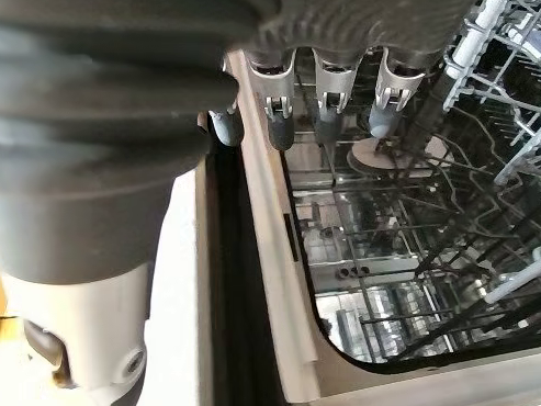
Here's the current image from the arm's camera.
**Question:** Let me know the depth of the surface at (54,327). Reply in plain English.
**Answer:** It's about 67mm away.

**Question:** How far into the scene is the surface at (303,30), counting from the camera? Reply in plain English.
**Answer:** Approximately 74mm.

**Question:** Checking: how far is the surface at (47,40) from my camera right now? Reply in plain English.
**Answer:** It's about 48mm away.

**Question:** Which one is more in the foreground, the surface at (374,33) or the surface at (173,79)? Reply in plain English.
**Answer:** The surface at (173,79) is closer to the camera.

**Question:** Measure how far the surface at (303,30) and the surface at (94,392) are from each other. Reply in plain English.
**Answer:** About 88mm apart.

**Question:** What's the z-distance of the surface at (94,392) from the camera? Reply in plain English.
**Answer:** It's roughly 74mm from the lens.

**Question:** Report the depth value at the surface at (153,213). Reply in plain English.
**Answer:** The depth is 66mm.

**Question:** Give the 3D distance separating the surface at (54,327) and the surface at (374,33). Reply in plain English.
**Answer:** It comes to 89mm.

